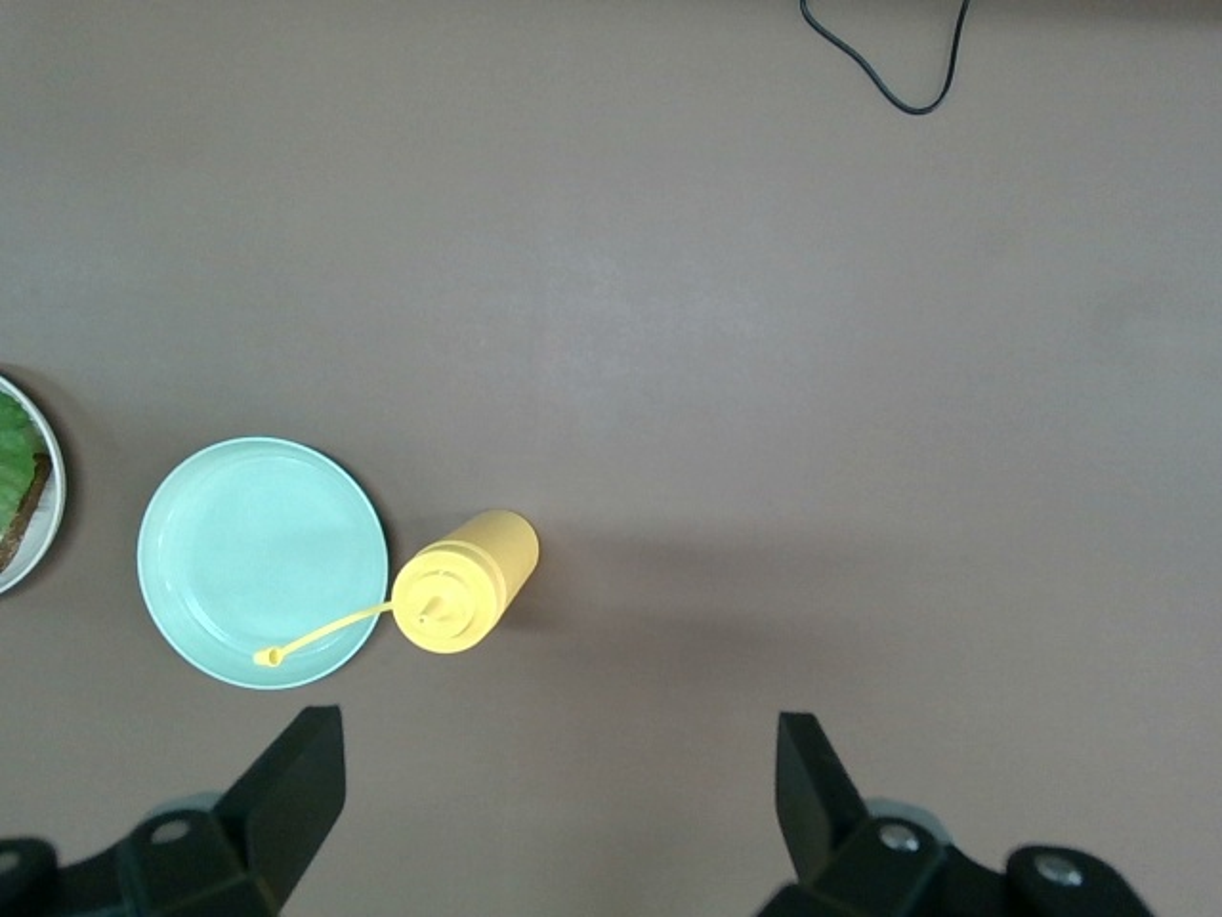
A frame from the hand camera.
- How wide should I open the fingers to get around the mint-green plate?
[a] 19.7cm
[b] 13.1cm
- a
- What's the distance from my viewpoint to the mint-green plate?
[a] 23.3cm
[b] 37.0cm
[c] 58.8cm
- c
